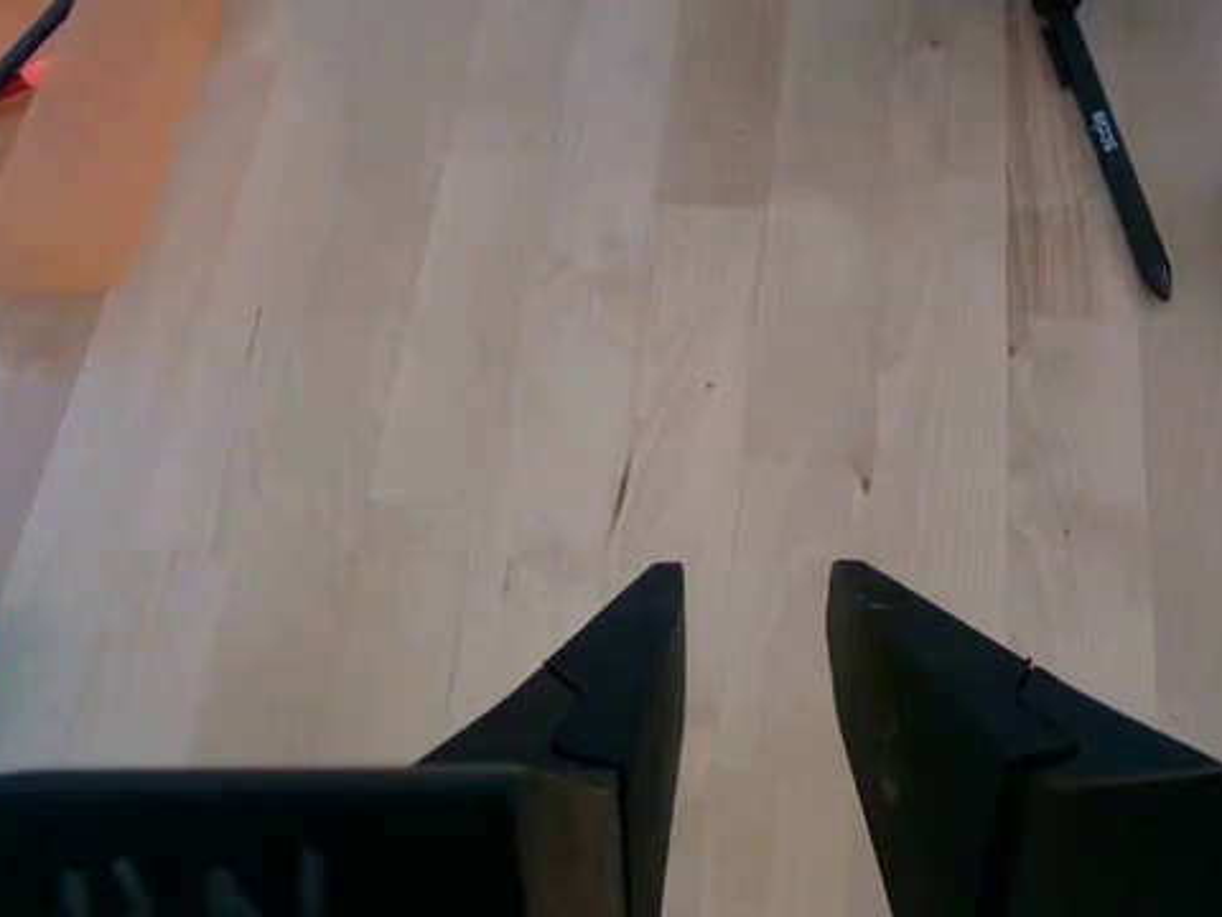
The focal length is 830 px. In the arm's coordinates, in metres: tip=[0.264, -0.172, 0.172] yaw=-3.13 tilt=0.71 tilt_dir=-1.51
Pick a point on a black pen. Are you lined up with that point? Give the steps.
Black pen: at (1067, 75)
Where the gripper would land if it went straight down: (736, 714)
Gap right in the picture ≈ 0.144 m
Gap up in the picture ≈ 0.250 m
Picture right, in the arm's axes = (cos(yaw), sin(yaw)) = (cos(-3.13), sin(-3.13)) = (-1.000, -0.012)
Picture up, in the arm's axes = (-sin(yaw), cos(yaw)) = (0.012, -1.000)
Move = gap right · picture right + gap up · picture up = 0.144 · (-1.000, -0.012) + 0.250 · (0.012, -1.000) = (-0.141, -0.252) m
New position = tip + move = (0.264, -0.172) + (-0.141, -0.252) = (0.123, -0.424) m
Distance to move = √((-0.141)² + (-0.252)²) = 0.289 m
Lined up (within 0.02 m)? 0.289 ≥ 0.02, so no
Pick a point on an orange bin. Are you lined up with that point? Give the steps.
Orange bin: at (21, 217)
Where the gripper would land if it went straight down: (736, 714)
Gap right in the picture ≈ -0.265 m
Gap up in the picture ≈ 0.179 m
Picture right, in the arm's axes = (cos(yaw), sin(yaw)) = (cos(-3.13), sin(-3.13)) = (-1.000, -0.012)
Picture up, in the arm's axes = (-sin(yaw), cos(yaw)) = (0.012, -1.000)
Move = gap right · picture right + gap up · picture up = -0.265 · (-1.000, -0.012) + 0.179 · (0.012, -1.000) = (0.267, -0.176) m
New position = tip + move = (0.264, -0.172) + (0.267, -0.176) = (0.531, -0.348) m
Distance to move = √(0.267² + (-0.176)²) = 0.320 m
Lined up (within 0.02 m)? 0.320 ≥ 0.02, so no
